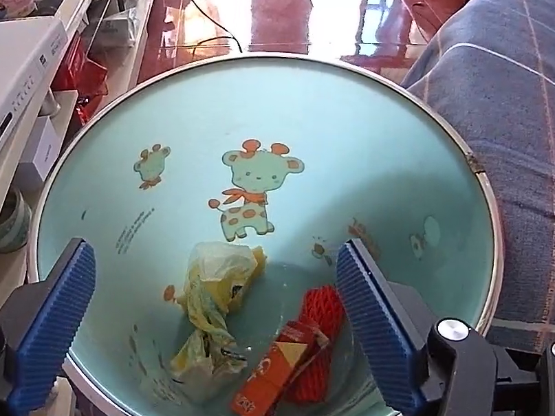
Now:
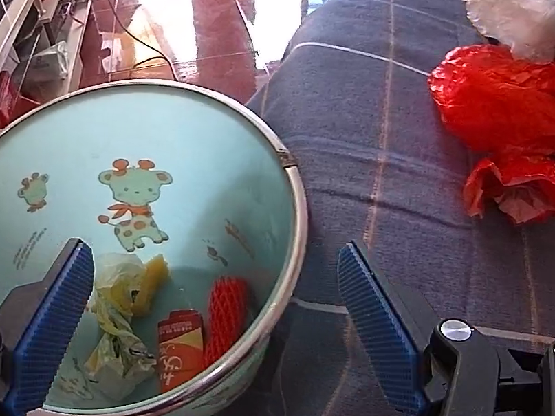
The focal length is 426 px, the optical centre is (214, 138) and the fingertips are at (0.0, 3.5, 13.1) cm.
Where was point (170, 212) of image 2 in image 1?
[286, 203]
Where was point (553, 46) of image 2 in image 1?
out of view
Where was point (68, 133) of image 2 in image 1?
[202, 105]
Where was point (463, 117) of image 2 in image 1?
out of view
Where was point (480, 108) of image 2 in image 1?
out of view
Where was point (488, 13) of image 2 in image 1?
out of view
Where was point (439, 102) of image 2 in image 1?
out of view
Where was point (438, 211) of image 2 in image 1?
out of view
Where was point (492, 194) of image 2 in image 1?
out of view
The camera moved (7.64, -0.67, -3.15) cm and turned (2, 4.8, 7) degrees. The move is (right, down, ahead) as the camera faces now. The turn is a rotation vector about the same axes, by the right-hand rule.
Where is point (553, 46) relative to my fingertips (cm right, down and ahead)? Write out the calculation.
Match in image 1: out of view, so can't triangulate
Depth ≈ 20.9 cm
Right of the camera ≈ 22.3 cm
Down from the camera ≈ -6.1 cm
From the fingertips = (right, down, depth) − fingertips = (22.3, -6.1, 20.9) − (0.0, 3.5, 13.1) = (22.3, -9.6, 7.8) cm
If I closed now, would that point be between the fingertips? no
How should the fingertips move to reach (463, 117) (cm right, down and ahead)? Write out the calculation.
Match in image 1: out of view, so can't triangulate
Depth ≈ 19.0 cm
Right of the camera ≈ 12.7 cm
Down from the camera ≈ -1.1 cm
From the fingertips = (right, down, depth) − fingertips = (12.7, -1.1, 19.0) − (0.0, 3.5, 13.1) = (12.7, -4.6, 5.9) cm
If I closed now, would that point be between the fingertips? no
